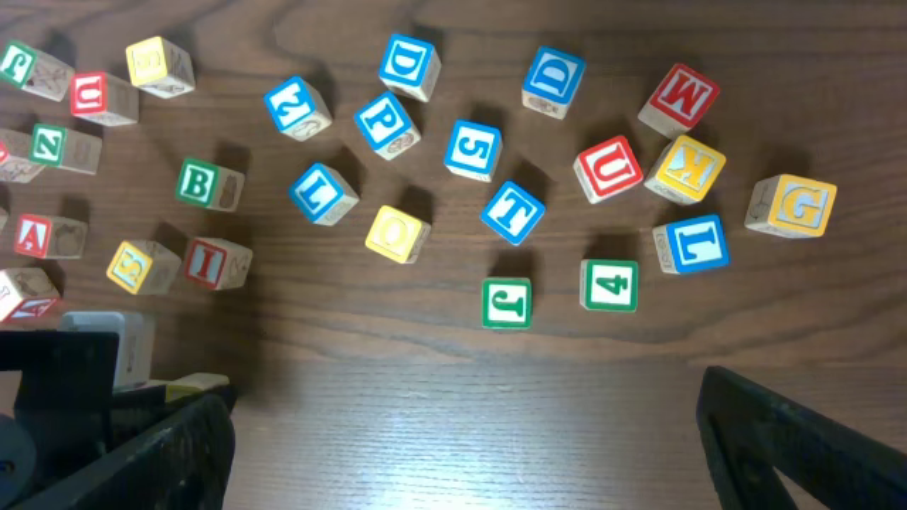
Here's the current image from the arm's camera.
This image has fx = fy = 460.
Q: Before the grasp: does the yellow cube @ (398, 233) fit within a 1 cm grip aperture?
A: No
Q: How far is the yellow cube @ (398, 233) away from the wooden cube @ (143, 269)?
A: Around 19 cm
